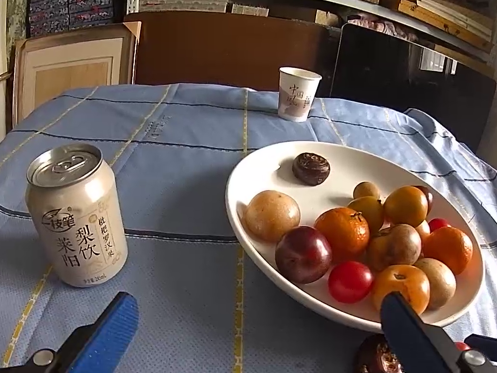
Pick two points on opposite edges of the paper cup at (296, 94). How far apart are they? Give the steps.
Real size ≈ 5.8 cm
Opposite edges: (279, 91), (313, 98)
Size in pixels = √((313 − 279)² + (98 − 91)²) = 35 px
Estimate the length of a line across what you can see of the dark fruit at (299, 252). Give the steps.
Real size ≈ 3.8 cm
Opposite edges: (283, 236), (322, 275)
Size in pixels = √((322 − 283)² + (275 − 236)²) = 55 px
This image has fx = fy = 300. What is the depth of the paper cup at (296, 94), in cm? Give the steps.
Distance from the camera = focal length × real size ÷ size in pixels = 300 × 5.8 ÷ 35 = 49.7 cm
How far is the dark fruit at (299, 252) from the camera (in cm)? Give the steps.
Distance from the camera = focal length × real size ÷ size in pixels = 300 × 3.8 ÷ 55 = 20.7 cm
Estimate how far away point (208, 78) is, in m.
1.19
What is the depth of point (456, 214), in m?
0.28
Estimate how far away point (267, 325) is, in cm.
19.6
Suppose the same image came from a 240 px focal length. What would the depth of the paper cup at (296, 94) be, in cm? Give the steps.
Distance from the camera = focal length × real size ÷ size in pixels = 240 × 5.8 ÷ 35 = 39.8 cm
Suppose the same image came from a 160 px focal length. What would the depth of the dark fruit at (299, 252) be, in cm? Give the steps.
Distance from the camera = focal length × real size ÷ size in pixels = 160 × 3.8 ÷ 55 = 11.1 cm
